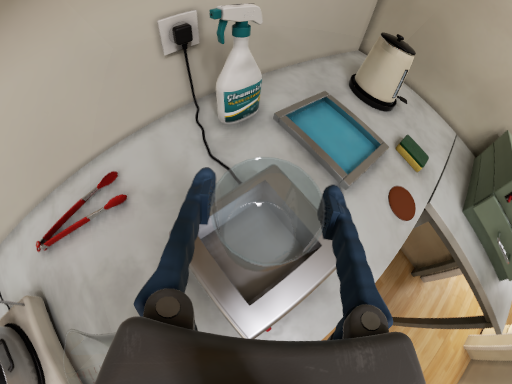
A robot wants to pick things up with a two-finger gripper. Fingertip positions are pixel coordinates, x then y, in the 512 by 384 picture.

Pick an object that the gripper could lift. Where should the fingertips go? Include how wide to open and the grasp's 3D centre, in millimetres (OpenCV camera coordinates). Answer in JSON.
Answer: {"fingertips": [[366, 153], [381, 161]], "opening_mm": 43, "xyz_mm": [290, -84, 461]}

